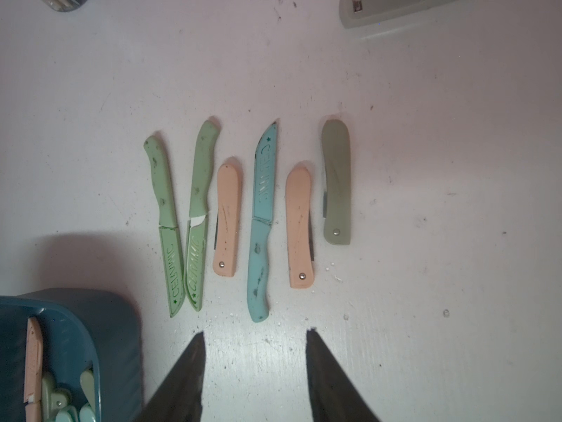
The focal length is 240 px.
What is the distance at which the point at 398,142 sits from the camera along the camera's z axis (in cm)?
21.7

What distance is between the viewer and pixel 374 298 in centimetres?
21.8

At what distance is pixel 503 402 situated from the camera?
0.208 m

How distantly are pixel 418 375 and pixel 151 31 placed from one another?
40.8cm

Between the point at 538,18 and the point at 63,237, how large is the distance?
1.619 feet

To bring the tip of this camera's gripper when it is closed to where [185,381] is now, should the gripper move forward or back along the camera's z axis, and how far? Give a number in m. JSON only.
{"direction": "back", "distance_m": 0.030}

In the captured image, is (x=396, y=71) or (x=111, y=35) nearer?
(x=396, y=71)

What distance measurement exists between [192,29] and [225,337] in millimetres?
298

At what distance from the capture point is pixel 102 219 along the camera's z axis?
25.0 cm

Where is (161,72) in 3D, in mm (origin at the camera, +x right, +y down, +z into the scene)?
(-130, -139, 244)

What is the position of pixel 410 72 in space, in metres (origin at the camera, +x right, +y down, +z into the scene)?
(0.111, -0.112, 0.216)

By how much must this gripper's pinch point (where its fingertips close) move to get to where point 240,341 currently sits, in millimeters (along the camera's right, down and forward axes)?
(-33, 70, 136)

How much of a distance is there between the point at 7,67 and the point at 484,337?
0.577m

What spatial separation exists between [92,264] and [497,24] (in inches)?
17.35

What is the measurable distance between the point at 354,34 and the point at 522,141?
160 millimetres

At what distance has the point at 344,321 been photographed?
221 mm

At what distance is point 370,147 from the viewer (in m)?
0.219

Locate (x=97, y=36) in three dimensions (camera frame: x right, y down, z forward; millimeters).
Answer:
(-212, -187, 253)

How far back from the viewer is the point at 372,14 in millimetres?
210

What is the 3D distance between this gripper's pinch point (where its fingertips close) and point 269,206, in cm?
13.9

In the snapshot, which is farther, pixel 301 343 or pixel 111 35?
pixel 111 35

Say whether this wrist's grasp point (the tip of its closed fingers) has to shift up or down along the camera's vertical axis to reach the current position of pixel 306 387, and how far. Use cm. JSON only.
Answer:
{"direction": "down", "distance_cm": 10.4}

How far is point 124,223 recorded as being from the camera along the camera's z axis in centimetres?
24.6

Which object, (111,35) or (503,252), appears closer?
(503,252)

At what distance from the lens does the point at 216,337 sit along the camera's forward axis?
0.234 m
